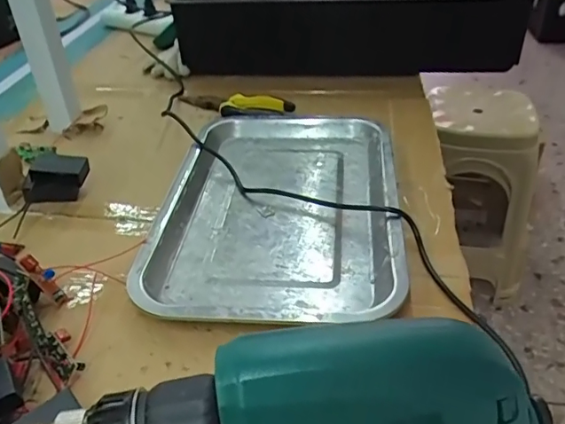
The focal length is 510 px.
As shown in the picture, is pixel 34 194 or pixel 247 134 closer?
pixel 34 194

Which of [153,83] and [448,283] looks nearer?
[448,283]

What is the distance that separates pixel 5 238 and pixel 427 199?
0.388 meters

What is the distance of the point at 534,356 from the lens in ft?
4.326

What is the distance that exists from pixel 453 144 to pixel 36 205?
3.373ft

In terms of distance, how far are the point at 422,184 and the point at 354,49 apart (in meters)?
0.447

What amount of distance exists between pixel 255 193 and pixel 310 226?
2.73 inches

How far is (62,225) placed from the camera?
0.489 m

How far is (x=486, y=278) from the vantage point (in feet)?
4.773

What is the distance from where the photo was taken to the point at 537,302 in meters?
1.488

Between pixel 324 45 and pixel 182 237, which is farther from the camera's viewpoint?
pixel 324 45

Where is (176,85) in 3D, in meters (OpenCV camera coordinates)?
(-0.153, -0.183, 0.743)

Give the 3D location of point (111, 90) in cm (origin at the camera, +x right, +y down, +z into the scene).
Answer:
(-25.0, -17.8, 74.9)

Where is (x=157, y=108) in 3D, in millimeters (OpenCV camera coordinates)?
(-170, -141, 699)

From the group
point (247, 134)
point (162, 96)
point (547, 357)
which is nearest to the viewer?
point (247, 134)

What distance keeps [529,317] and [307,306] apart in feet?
4.133

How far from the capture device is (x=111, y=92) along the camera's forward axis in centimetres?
73.8

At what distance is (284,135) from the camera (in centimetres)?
59.5

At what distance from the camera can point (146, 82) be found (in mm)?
759

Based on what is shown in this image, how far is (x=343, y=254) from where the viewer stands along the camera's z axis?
436 mm

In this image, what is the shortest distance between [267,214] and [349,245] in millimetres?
84

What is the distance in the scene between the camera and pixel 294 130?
1.944 ft

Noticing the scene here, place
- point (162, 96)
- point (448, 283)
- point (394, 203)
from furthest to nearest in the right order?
point (162, 96), point (394, 203), point (448, 283)
